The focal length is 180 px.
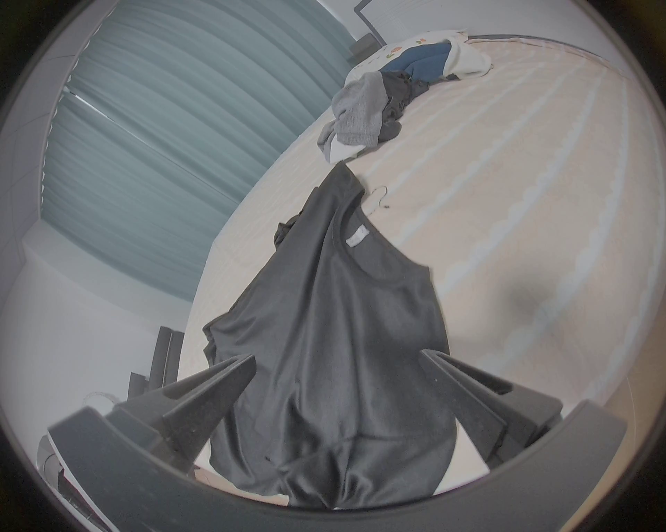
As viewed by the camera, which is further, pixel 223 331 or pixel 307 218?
pixel 223 331

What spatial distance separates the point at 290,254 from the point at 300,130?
141.6 centimetres

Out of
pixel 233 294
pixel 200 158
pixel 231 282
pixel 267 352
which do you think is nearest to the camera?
pixel 267 352

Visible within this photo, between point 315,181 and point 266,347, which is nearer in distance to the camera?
point 266,347

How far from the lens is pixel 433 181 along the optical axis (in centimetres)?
19.4

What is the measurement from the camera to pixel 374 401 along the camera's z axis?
124mm

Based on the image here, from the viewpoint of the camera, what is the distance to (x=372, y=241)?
0.706 ft

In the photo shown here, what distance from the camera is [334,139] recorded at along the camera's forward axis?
0.349 metres

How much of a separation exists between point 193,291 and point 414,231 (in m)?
2.678

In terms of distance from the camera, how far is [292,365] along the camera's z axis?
0.204 meters

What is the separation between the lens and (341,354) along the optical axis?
0.559 ft

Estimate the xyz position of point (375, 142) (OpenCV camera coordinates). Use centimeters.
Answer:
(8.1, -22.9, 28.8)

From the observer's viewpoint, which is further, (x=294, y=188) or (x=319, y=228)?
(x=294, y=188)

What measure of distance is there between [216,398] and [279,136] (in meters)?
1.626

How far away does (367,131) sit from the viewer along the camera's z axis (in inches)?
10.78

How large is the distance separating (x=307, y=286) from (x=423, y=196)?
0.189m

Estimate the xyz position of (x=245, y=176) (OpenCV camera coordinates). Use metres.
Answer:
(-0.737, -0.761, 1.342)

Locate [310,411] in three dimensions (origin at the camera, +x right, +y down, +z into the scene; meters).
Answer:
(-0.022, 0.150, 0.153)

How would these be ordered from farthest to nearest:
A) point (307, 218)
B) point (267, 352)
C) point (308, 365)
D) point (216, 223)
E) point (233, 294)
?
point (216, 223)
point (233, 294)
point (307, 218)
point (267, 352)
point (308, 365)

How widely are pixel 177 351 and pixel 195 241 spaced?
4.401ft

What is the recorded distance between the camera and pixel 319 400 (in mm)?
157

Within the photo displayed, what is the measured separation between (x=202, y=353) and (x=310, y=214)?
0.547 m

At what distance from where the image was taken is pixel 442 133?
0.214 metres
